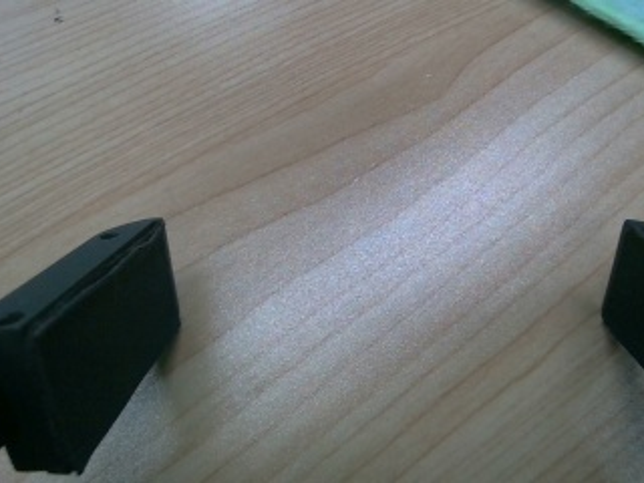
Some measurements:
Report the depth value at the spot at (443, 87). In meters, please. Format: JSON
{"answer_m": 0.12}
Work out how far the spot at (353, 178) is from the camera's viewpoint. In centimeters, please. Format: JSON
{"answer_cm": 11}
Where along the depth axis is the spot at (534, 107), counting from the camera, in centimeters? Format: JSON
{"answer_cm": 11}
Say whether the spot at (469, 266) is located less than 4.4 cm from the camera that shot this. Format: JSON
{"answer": false}
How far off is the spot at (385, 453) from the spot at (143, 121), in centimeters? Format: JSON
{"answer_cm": 10}
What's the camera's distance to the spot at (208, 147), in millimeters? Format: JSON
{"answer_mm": 116}
